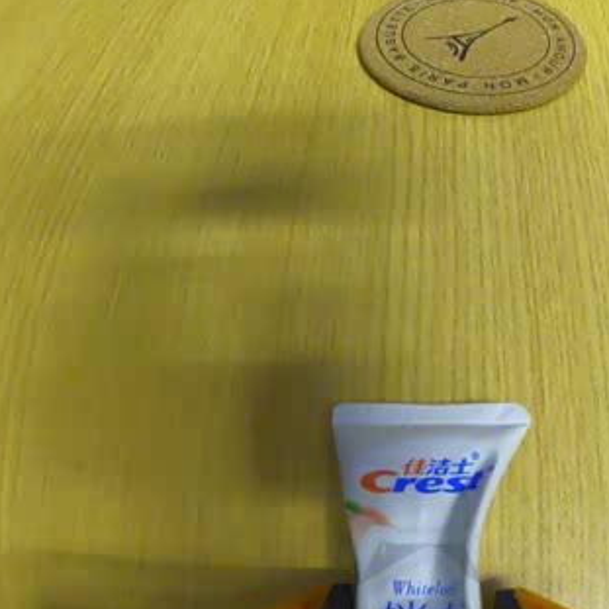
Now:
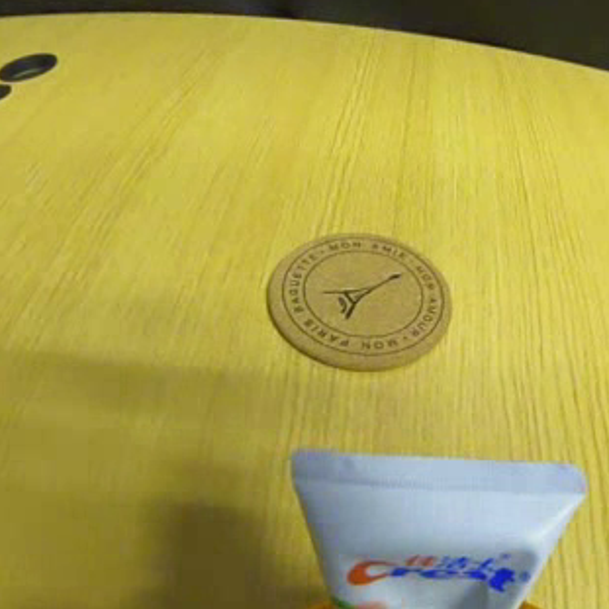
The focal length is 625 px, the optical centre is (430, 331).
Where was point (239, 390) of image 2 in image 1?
[338, 148]
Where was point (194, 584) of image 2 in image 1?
[297, 391]
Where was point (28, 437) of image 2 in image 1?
[74, 244]
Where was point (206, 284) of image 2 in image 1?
[282, 51]
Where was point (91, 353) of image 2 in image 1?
[148, 139]
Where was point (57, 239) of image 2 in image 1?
[102, 44]
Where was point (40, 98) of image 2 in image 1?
out of view
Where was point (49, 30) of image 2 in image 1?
out of view
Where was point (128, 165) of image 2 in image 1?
out of view
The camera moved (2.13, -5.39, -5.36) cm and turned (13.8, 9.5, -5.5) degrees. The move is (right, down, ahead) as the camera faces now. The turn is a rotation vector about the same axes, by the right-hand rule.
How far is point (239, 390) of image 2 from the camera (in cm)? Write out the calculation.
Match in image 1: (338, 148)
Lens distortion: too large to triangulate
Depth by eye: about 26.0 cm
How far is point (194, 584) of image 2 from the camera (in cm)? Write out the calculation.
Match in image 1: (297, 391)
Lens distortion: too large to triangulate
Depth by eye: about 20.1 cm
